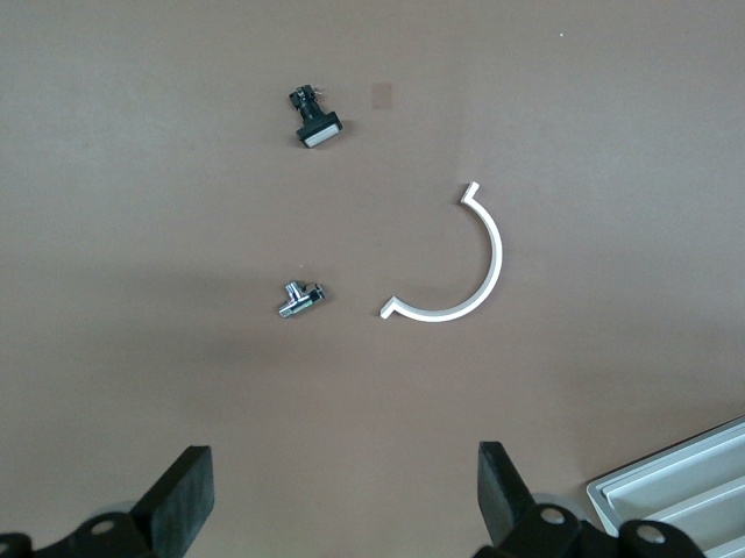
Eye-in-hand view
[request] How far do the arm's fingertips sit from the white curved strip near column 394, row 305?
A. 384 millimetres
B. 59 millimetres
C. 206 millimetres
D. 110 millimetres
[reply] A. 384 millimetres
